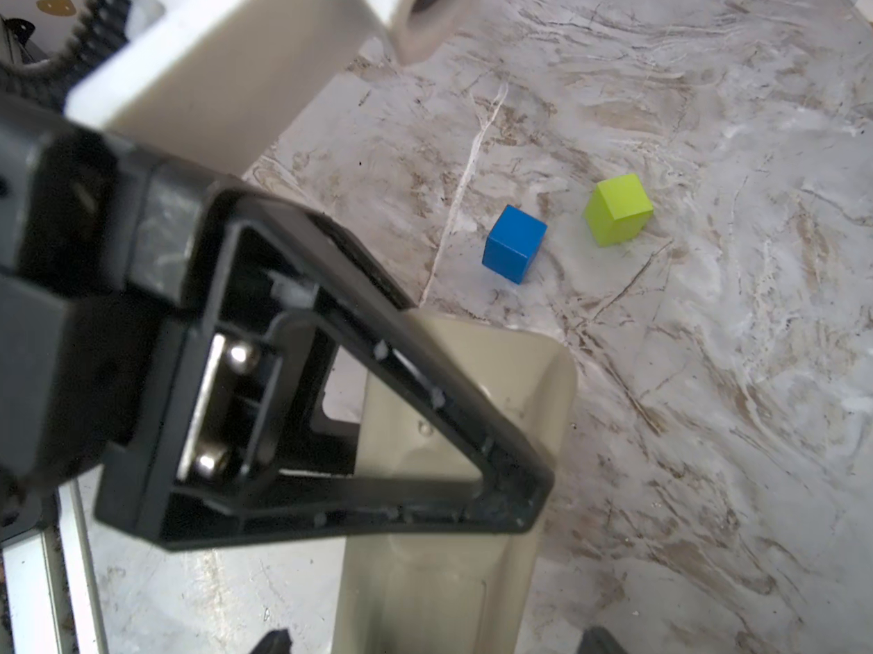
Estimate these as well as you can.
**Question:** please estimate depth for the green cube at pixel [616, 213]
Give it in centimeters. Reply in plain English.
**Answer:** It's roughly 31.0 centimeters from the lens.

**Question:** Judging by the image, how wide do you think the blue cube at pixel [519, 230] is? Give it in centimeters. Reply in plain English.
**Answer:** It measures about 3.2 centimeters.

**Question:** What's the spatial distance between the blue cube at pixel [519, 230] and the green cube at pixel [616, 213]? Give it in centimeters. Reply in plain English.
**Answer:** About 6.8 centimeters apart.

